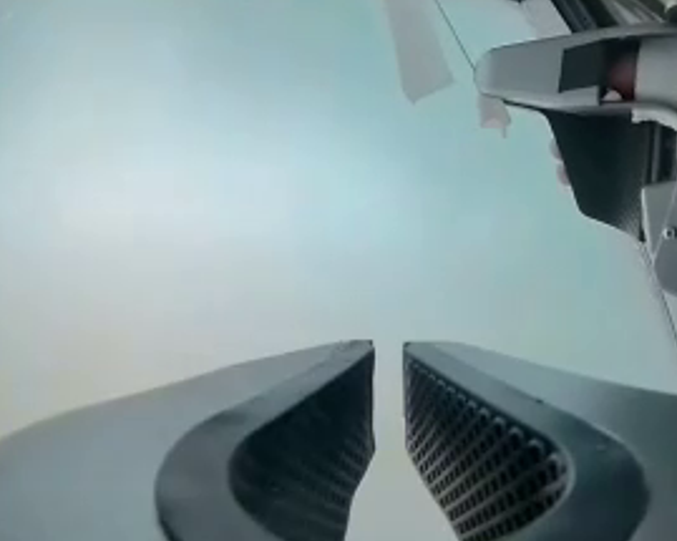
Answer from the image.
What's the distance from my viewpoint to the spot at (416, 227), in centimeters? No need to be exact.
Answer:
29
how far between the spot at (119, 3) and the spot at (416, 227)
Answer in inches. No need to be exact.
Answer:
12
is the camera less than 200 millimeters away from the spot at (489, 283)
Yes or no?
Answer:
No
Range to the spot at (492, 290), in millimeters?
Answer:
302
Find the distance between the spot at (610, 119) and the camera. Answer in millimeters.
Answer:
145
